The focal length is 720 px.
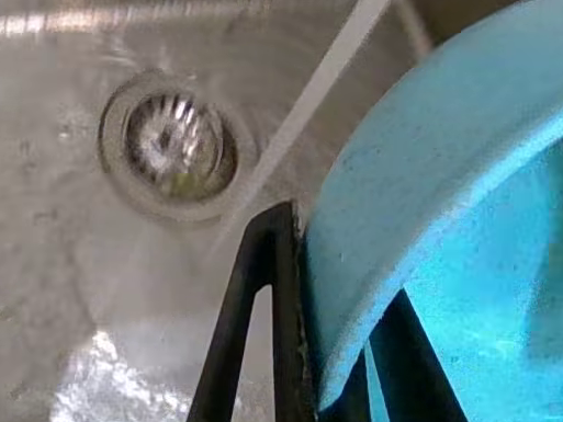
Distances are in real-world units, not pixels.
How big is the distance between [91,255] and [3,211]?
0.061m

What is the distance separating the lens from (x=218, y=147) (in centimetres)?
51.4

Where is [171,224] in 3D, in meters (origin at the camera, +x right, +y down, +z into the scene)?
(-0.073, 0.009, 0.483)

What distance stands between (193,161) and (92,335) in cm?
14.2

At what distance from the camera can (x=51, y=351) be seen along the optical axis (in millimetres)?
421

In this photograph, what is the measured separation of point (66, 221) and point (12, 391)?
0.112 metres

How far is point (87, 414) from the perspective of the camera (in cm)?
41.5

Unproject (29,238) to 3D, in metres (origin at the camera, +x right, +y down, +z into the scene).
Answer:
(-0.157, 0.017, 0.441)

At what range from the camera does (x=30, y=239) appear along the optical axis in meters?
0.442

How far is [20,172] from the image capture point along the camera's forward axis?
454 mm

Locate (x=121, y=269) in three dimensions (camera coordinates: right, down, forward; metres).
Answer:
(-0.102, 0.038, 0.459)

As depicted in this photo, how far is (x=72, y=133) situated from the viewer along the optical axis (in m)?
0.477

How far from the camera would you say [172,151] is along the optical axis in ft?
1.640

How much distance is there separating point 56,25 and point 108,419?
0.867 ft

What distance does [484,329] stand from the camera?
0.165 m

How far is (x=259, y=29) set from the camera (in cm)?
54.9

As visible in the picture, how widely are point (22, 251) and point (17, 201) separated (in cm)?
3.3

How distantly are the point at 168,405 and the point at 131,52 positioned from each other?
0.246 meters
